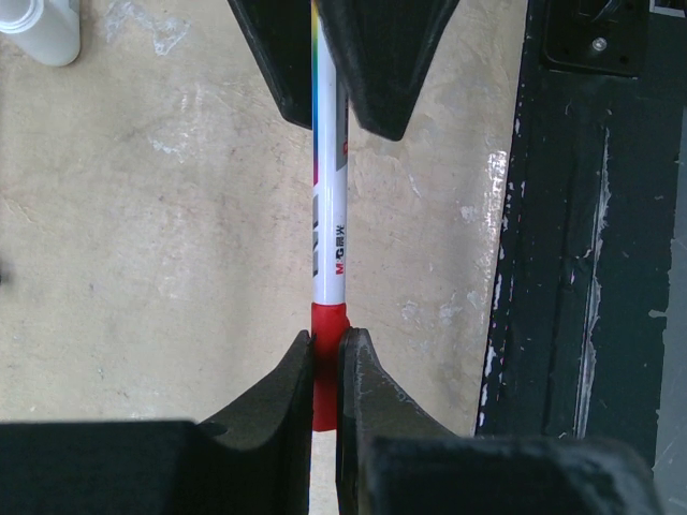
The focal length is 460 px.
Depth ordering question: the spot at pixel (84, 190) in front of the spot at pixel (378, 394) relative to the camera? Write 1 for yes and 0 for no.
0

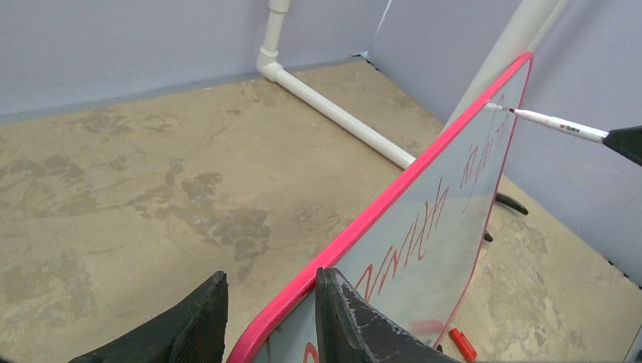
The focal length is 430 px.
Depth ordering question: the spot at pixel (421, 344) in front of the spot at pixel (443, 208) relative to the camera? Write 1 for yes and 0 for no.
1

